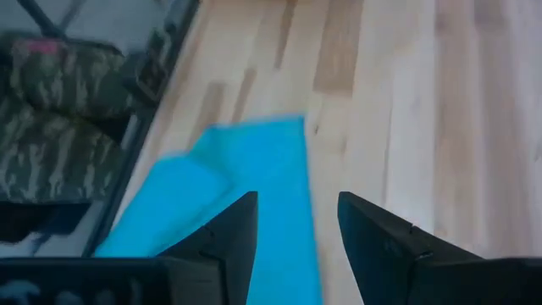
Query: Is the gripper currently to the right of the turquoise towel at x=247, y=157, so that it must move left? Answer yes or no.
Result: yes
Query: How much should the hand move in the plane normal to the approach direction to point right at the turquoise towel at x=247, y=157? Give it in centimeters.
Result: left: 3.7, down: 5.2
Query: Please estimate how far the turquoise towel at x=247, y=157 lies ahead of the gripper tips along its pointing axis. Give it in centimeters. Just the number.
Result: 18.2
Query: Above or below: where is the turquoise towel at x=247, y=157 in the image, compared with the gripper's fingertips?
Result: above
